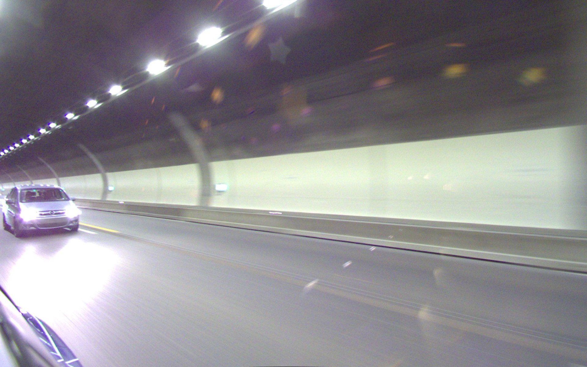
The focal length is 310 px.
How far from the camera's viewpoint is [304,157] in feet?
50.6

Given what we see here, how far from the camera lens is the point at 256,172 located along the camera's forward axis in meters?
18.0

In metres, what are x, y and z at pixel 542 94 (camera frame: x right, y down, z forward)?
(7.42, -2.51, 8.93)

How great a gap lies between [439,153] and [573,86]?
3.98 metres

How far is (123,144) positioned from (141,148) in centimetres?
249

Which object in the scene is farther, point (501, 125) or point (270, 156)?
point (270, 156)

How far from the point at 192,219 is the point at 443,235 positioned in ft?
31.1

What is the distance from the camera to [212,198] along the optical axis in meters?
20.9

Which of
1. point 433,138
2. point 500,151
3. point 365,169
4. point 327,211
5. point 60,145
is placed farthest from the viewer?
point 60,145

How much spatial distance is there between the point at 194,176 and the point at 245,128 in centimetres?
750

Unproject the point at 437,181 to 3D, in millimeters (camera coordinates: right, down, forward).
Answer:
(5588, -32, 11454)

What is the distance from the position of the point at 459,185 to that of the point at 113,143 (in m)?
28.1

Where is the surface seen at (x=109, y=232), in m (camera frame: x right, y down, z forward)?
(-5.86, 1.59, 9.94)

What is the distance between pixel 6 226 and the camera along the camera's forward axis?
1075 cm

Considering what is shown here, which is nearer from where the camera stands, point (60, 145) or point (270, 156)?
point (270, 156)

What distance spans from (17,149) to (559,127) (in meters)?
59.6

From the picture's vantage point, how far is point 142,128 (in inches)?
902

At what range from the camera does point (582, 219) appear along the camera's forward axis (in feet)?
28.6

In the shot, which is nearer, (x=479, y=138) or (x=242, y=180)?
(x=479, y=138)

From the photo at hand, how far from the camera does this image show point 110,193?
109 ft

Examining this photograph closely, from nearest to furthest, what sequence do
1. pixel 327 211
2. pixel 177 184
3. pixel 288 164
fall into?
pixel 327 211
pixel 288 164
pixel 177 184

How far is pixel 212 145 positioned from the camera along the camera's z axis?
64.9 feet

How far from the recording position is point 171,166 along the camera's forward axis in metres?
24.2
